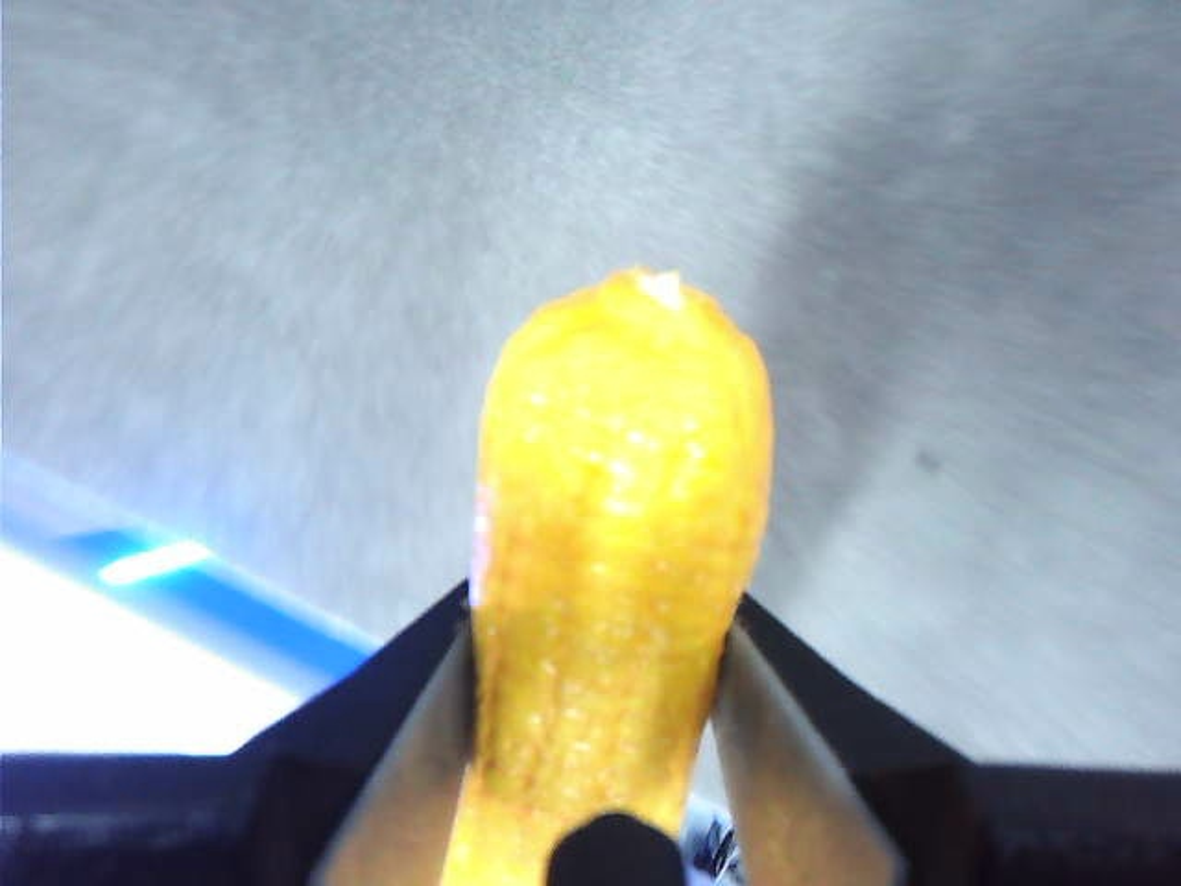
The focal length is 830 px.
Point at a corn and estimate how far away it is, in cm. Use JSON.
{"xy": [624, 434], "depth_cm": 9.7}
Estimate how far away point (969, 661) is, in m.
0.257
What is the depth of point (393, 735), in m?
0.084
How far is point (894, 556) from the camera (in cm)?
25.4
